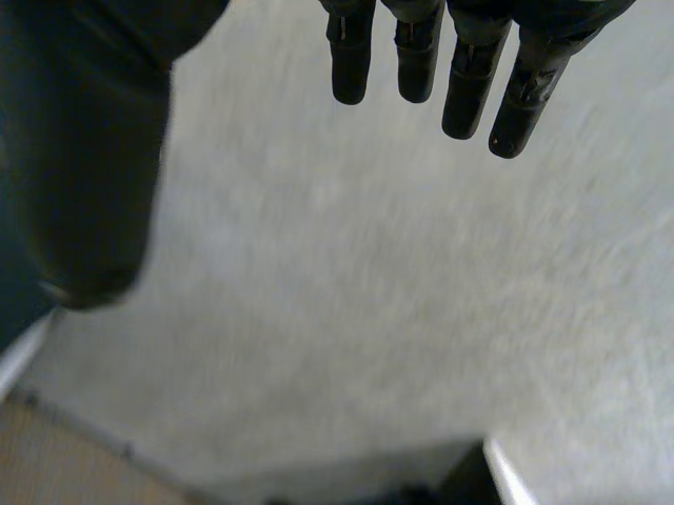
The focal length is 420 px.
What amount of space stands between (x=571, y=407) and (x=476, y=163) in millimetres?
731

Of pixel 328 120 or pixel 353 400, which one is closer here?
pixel 328 120

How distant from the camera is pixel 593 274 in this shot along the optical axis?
74.0 centimetres

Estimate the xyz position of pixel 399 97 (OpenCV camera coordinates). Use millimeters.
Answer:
(88, -203, 552)

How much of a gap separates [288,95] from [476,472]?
1148 mm

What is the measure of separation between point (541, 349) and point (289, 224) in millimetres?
597

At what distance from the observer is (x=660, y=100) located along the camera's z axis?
55.8 cm

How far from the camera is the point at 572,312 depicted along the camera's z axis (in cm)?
79.8

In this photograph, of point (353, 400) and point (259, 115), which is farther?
point (353, 400)

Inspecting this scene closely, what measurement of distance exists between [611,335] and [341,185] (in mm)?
648

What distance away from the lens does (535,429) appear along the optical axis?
1046 millimetres

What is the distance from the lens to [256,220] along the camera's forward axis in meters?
0.66

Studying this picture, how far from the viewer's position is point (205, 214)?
64.9 cm

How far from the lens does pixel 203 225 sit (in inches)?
26.01

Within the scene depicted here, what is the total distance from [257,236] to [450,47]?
39.0cm

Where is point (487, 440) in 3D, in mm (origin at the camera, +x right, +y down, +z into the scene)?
(399, 497, 1069)

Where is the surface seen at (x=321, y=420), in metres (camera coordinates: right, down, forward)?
(-0.028, 0.412, 0.995)

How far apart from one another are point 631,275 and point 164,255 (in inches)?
32.30

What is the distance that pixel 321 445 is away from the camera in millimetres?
1060

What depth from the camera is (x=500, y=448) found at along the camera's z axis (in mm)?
1094

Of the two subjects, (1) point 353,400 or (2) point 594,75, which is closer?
(2) point 594,75
